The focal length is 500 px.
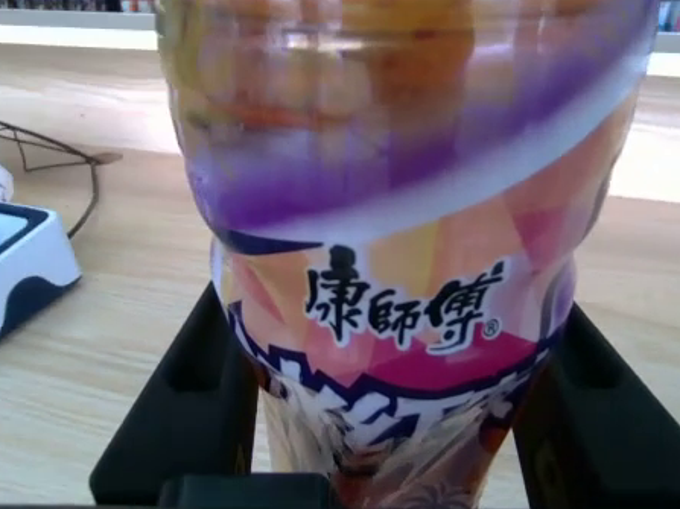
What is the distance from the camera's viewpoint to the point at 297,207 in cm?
6.2

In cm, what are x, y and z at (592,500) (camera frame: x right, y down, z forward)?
(3.5, 3.4, 6.8)

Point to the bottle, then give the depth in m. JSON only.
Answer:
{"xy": [411, 214], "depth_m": 0.060}

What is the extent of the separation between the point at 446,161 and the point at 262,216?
24 millimetres

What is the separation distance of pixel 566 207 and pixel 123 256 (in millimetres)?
464

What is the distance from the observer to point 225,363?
0.288 ft

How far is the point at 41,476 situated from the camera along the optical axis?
26.1 cm

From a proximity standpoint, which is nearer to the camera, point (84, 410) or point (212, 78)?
point (212, 78)

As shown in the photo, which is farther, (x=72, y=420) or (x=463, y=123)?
(x=72, y=420)

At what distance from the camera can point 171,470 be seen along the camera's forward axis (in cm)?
6.8

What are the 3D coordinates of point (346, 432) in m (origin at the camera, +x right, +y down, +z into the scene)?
(0.001, 0.029, 0.081)

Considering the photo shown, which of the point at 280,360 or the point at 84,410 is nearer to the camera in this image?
the point at 280,360

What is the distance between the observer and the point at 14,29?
51.9cm

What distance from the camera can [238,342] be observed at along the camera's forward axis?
8.9cm

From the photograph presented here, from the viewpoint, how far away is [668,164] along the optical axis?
18.25 inches

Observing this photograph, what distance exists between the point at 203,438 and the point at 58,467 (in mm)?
248

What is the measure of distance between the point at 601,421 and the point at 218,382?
0.062 meters

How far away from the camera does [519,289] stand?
0.227ft
